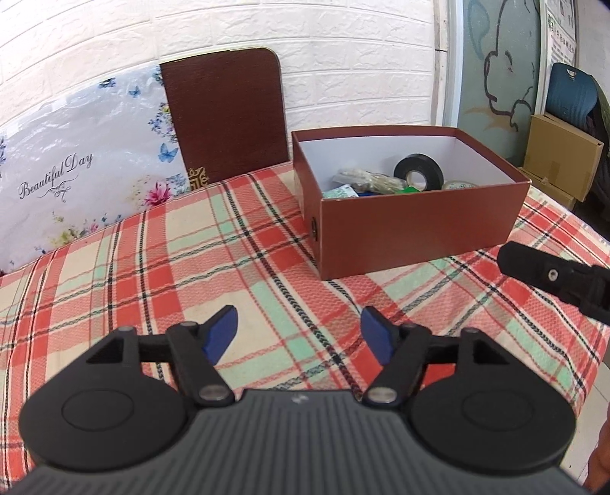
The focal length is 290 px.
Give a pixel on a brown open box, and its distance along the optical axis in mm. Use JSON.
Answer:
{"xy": [419, 229], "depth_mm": 272}

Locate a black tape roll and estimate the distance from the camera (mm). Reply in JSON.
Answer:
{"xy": [420, 168], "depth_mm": 365}

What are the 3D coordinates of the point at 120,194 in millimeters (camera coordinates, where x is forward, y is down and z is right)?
(429, -90, -312)

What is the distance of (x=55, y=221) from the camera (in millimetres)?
381

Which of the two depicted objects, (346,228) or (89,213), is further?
(89,213)

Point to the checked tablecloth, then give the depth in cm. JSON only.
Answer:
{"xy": [191, 259], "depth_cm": 34.5}

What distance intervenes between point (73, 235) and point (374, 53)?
740 mm

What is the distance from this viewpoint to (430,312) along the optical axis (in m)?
0.256

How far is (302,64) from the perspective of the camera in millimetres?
479

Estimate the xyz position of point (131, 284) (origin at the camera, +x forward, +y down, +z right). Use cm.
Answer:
(31.3, 5.0, -20.8)

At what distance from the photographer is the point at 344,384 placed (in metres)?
0.210

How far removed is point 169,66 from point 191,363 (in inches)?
18.46

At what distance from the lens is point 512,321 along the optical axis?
223 mm

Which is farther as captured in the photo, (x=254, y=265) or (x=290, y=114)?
(x=290, y=114)

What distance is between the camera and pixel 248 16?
0.379m

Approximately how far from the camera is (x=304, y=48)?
1.511 feet

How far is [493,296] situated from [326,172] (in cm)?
28.6

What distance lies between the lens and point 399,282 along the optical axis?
0.963 ft

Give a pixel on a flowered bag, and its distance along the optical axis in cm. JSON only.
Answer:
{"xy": [76, 171], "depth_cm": 36.6}

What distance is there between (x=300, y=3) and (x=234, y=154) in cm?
33.7

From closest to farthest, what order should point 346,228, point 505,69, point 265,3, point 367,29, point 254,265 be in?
point 346,228 < point 254,265 < point 265,3 < point 367,29 < point 505,69

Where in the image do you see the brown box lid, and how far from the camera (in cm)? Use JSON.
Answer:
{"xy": [229, 118], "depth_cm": 46.0}

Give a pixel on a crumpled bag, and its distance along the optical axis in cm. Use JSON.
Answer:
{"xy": [362, 179], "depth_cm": 35.6}
